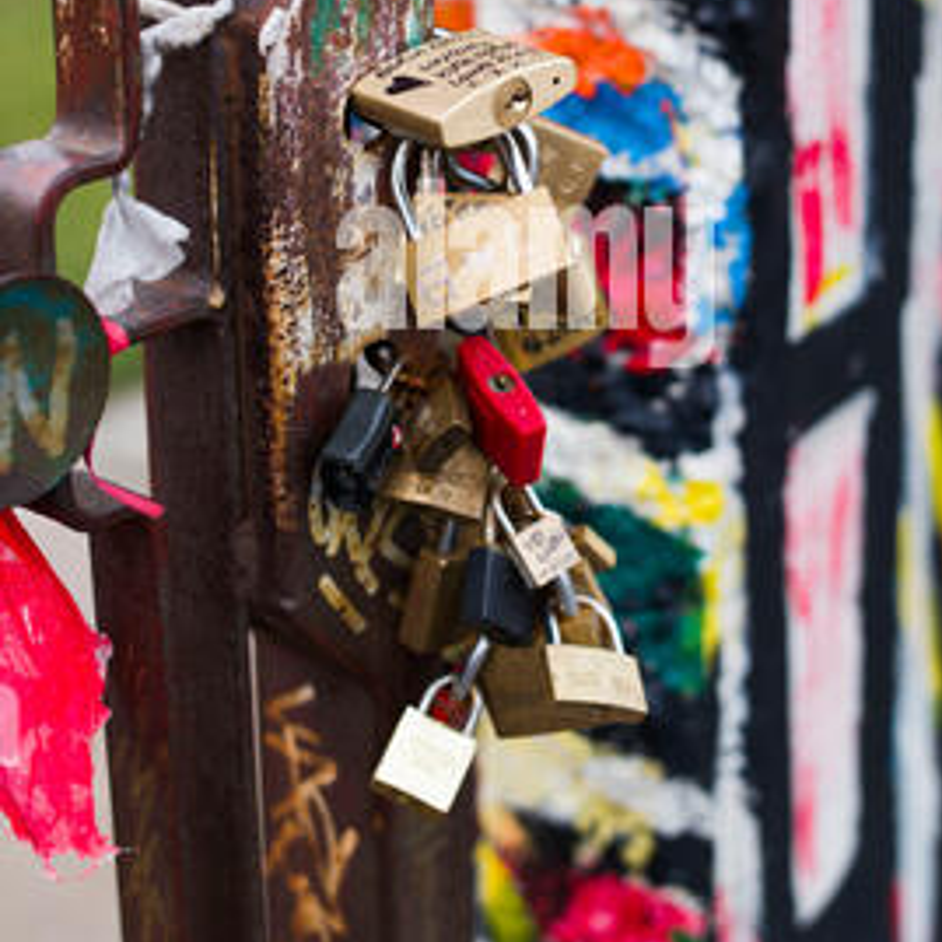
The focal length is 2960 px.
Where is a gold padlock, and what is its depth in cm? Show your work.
Pixel: (463, 89)
Endpoints: (351, 106), (576, 75)
Size in the image = √((576 - 351)² + (106 - 75)²) = 227 px
Real size ≈ 5.1 cm
Depth = focal length × real size / size in the image = 2960 × 5.1 / 227 = 66.5 cm
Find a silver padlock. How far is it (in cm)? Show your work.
Pixel: (428, 754)
Endpoints: (407, 800), (456, 681)
Size in the image = √((456 - 407)² + (800 - 681)²) = 129 px
Real size ≈ 3.0 cm
Depth = focal length × real size / size in the image = 2960 × 3.0 / 129 = 68.8 cm
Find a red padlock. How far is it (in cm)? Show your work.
Pixel: (502, 411)
Endpoints: (474, 337), (530, 485)
Size in the image = √((530 - 474)² + (485 - 337)²) = 158 px
Real size ≈ 3.7 cm
Depth = focal length × real size / size in the image = 2960 × 3.7 / 158 = 69.3 cm
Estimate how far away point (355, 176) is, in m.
0.68
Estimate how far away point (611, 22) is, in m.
0.86
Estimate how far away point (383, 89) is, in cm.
66.4
